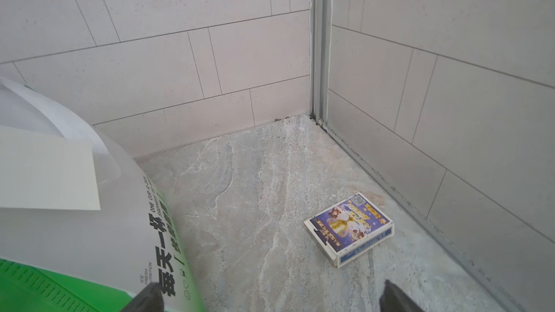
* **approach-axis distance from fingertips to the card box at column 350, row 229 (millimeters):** 168
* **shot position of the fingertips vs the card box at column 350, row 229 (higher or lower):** lower
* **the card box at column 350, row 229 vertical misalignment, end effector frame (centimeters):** down: 12
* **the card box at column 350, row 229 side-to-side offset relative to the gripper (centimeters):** right: 10
